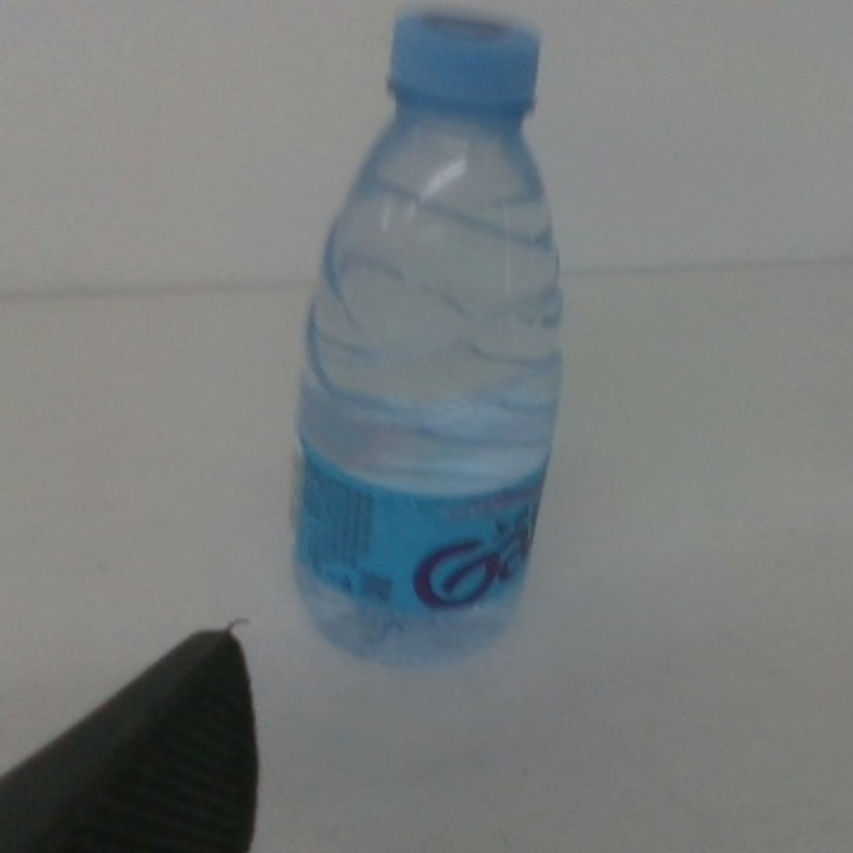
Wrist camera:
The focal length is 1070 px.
From the lens, the bottle at (x=427, y=356) is about 235 mm away.
Measured left/right from the fingertips, the bottle at (x=427, y=356) sits 28 mm left.
